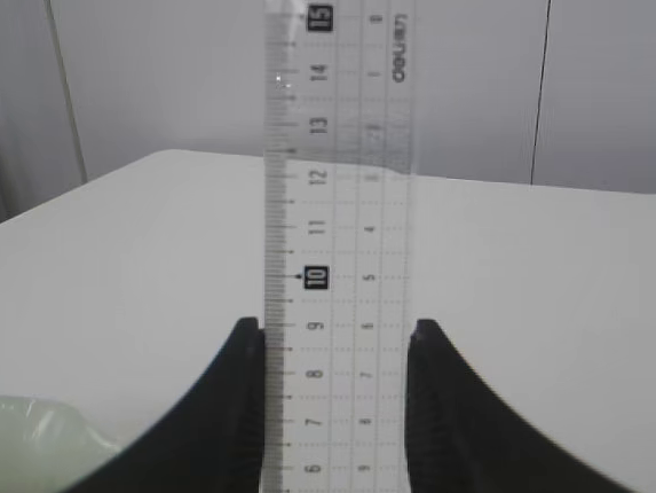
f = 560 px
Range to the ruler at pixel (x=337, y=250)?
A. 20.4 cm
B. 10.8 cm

B

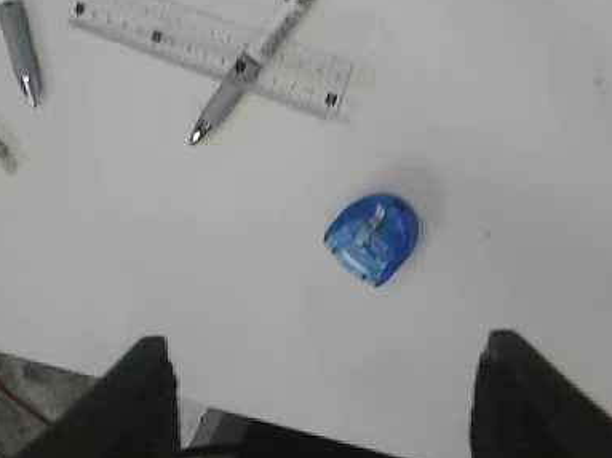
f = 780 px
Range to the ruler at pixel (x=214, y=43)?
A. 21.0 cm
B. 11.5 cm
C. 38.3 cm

C

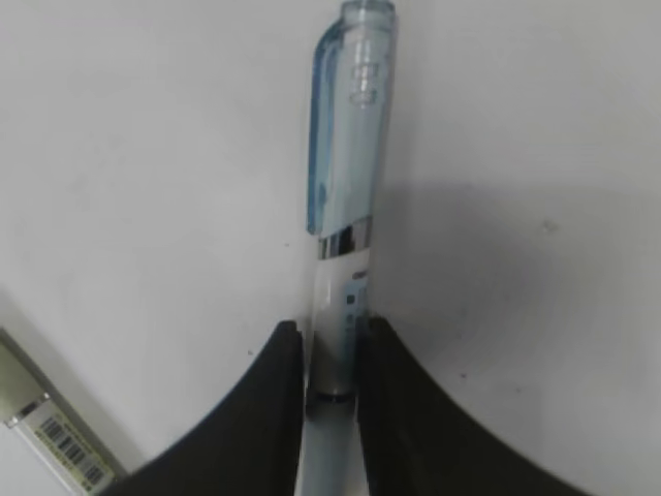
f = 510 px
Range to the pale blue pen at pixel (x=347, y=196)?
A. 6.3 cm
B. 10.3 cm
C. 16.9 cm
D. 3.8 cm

B

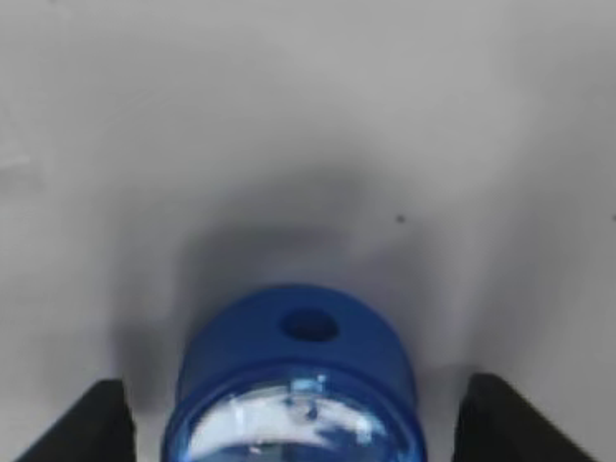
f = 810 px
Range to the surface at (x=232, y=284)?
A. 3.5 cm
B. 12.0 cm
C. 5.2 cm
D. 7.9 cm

B

